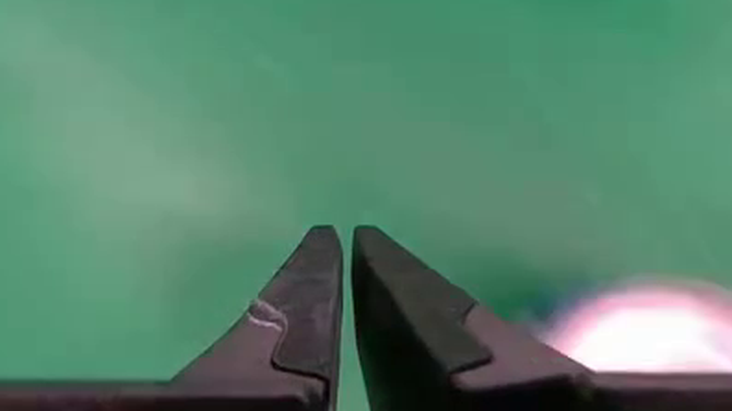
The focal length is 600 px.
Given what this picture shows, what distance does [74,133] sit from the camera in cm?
19.0

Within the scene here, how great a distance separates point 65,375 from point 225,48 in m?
0.117

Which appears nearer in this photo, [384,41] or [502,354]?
[502,354]

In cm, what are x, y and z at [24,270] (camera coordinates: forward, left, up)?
(18.8, 11.2, -2.1)

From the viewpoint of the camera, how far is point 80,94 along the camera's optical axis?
0.190 meters

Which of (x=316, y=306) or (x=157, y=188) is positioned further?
(x=157, y=188)

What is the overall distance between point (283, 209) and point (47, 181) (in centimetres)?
8.0

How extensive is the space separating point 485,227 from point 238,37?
10.0 cm

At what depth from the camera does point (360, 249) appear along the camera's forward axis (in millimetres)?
95

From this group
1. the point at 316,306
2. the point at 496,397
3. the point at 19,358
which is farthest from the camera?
the point at 19,358

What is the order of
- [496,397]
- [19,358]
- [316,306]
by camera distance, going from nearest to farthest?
[496,397] → [316,306] → [19,358]

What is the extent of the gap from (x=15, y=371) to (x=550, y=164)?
0.182 metres

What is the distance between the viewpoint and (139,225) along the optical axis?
18.9 centimetres

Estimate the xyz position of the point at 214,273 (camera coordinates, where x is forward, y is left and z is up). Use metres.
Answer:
(0.189, 0.048, -0.021)

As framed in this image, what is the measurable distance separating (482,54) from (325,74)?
0.051m

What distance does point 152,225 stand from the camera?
0.189 meters

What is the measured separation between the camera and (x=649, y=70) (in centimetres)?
19.5

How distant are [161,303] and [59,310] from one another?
0.034 m

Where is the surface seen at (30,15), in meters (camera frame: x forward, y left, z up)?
(0.190, 0.115, 0.065)

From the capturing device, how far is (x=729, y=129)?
0.639ft

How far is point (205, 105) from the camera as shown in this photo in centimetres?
19.1

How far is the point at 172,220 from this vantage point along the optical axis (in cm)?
19.0

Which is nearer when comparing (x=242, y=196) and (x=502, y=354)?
(x=502, y=354)
